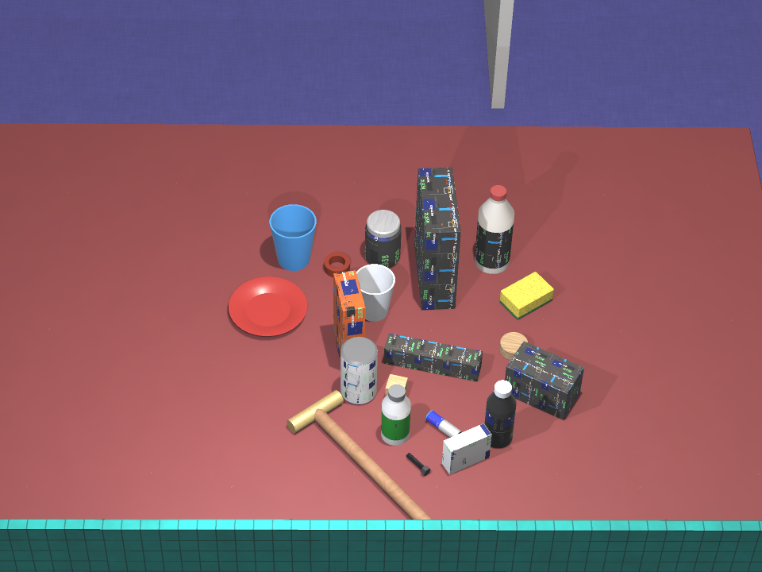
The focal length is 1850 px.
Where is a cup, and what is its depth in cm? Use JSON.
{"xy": [376, 290], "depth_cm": 353.1}
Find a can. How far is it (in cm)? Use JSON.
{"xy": [359, 370], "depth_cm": 330.6}
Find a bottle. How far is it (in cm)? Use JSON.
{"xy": [501, 415], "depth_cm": 325.1}
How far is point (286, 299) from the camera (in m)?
3.54
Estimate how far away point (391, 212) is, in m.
3.57
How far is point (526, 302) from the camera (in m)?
3.51
